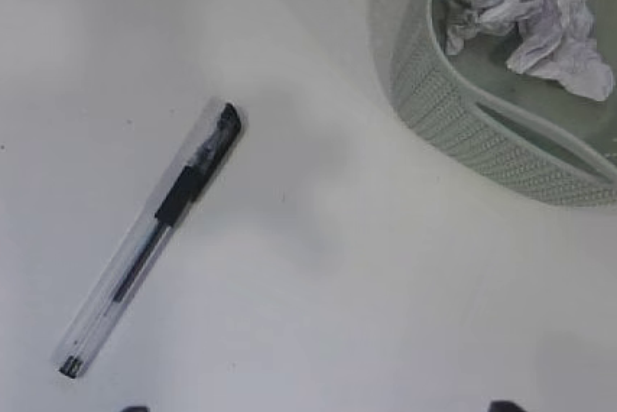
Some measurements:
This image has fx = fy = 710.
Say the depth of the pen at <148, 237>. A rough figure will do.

Its depth is about 34 centimeters.

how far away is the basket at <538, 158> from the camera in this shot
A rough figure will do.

I'd estimate 31 centimeters.

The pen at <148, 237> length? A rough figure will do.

It's about 15 centimeters long.

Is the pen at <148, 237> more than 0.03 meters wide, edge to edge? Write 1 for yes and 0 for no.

0

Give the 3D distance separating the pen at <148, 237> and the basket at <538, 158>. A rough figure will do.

Roughly 18 centimeters.

